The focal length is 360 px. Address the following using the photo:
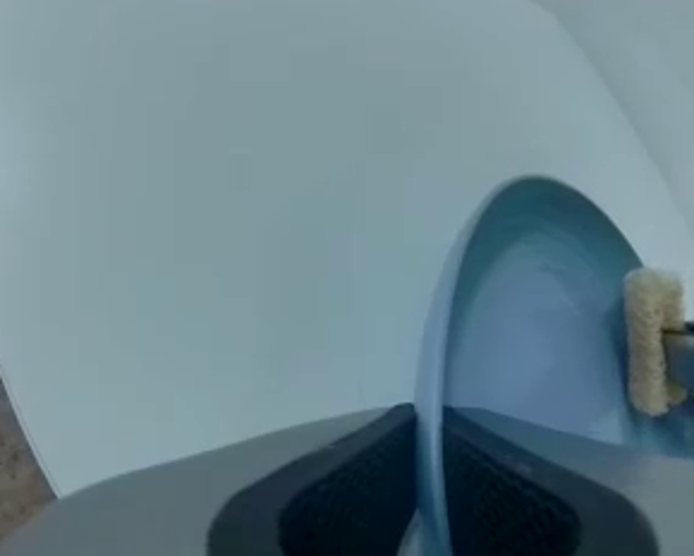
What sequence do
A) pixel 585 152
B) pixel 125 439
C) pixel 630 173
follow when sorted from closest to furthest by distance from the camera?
1. pixel 125 439
2. pixel 585 152
3. pixel 630 173

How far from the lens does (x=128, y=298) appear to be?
0.094 m

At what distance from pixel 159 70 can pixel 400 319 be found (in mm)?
129

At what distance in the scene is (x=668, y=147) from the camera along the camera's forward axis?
1.842 ft

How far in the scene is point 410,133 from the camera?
0.173m

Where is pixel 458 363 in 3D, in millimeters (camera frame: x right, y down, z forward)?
(42, 34, 135)

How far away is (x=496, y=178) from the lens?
0.658 ft

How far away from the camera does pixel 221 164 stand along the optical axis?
0.391 feet

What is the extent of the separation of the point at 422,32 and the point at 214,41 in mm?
160

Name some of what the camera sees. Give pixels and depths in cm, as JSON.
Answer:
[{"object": "blue plate", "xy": [537, 310], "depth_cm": 15.4}, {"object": "white table", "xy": [240, 156], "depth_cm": 12.3}]

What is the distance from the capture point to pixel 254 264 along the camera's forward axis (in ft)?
0.376

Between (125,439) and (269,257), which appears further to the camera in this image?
(269,257)

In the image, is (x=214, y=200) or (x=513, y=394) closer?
(x=214, y=200)

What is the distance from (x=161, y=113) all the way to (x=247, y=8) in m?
0.080

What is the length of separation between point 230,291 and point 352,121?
0.314 ft

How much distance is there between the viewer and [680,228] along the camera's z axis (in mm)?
514

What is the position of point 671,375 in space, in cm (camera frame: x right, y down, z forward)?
(18.3, 6.3, 15.7)

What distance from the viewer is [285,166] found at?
0.131m
